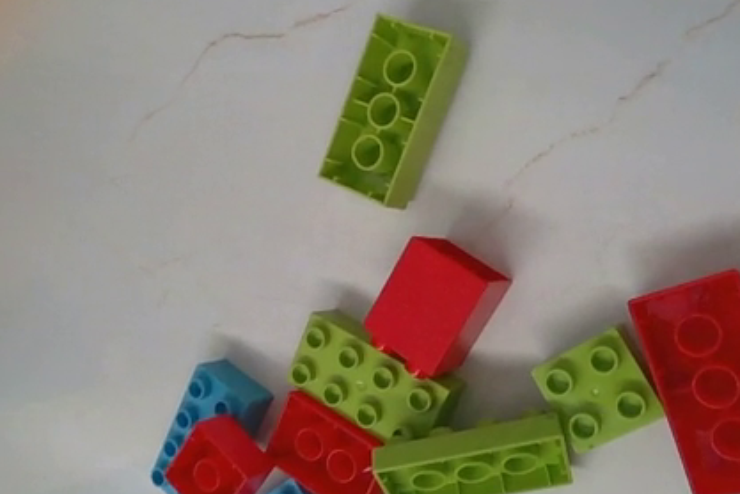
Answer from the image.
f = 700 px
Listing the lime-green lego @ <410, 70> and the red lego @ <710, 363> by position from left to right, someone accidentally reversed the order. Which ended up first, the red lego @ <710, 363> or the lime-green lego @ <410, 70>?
The red lego
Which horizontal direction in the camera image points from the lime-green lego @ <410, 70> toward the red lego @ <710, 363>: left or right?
Right
